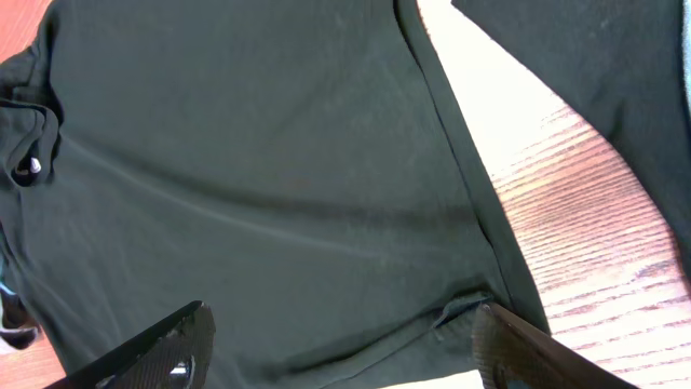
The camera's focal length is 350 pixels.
### Poking the black cloth located at x=598, y=47 so it moves away from the image's vertical centre line: left or right side?
left

### If this photo were flipped horizontally, which side would the black cloth located at x=598, y=47 be on, right or left?
left

